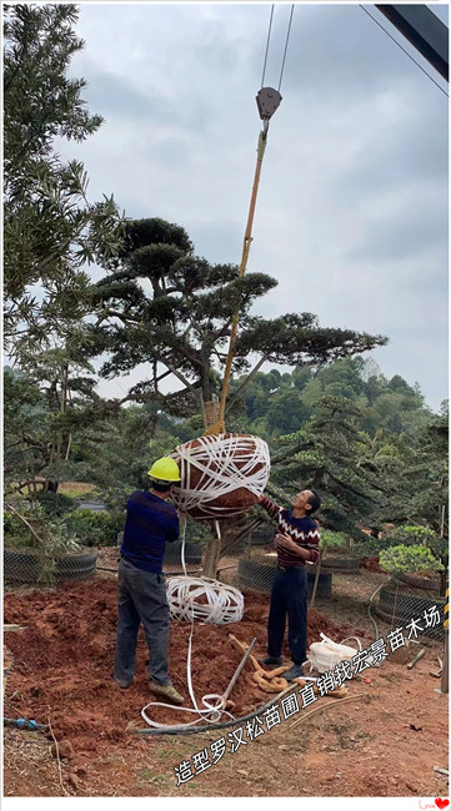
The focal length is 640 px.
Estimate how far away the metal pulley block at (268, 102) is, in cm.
423.4
